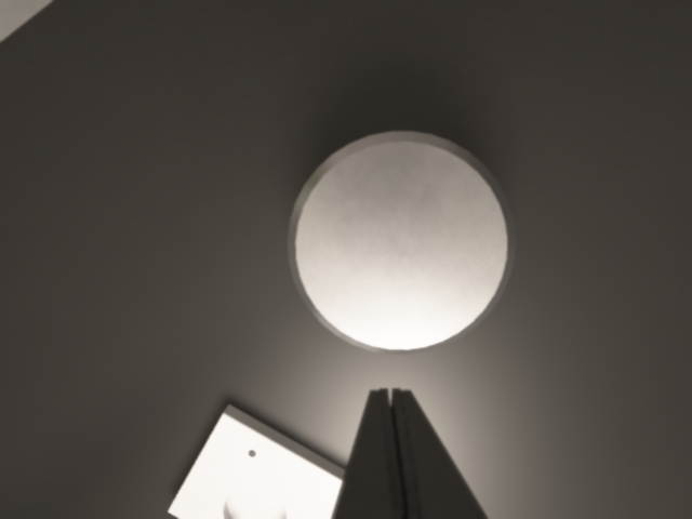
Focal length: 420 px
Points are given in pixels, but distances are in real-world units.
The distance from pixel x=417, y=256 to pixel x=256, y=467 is 136 millimeters.
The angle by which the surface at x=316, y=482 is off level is 0°.
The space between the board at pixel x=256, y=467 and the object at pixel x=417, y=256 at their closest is 72 millimeters.
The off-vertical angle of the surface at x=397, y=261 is 90°.
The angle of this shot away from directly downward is 12°.
